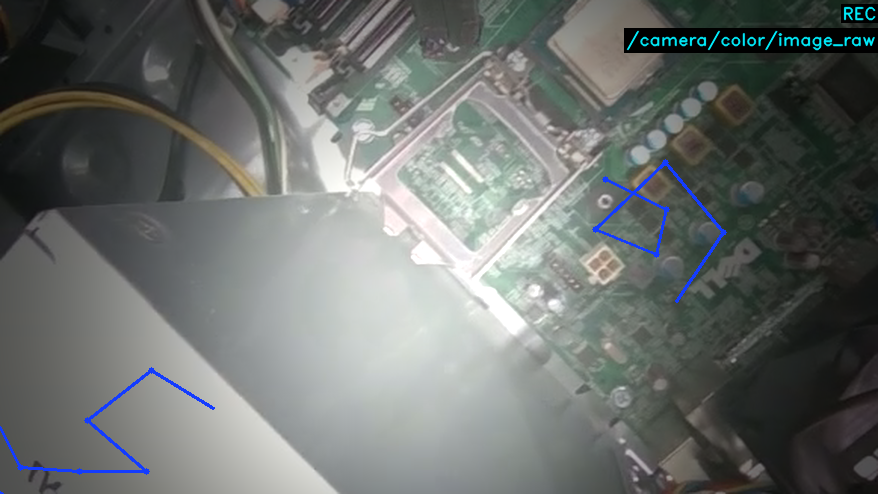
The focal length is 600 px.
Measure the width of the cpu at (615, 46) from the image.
3.4 centimetres
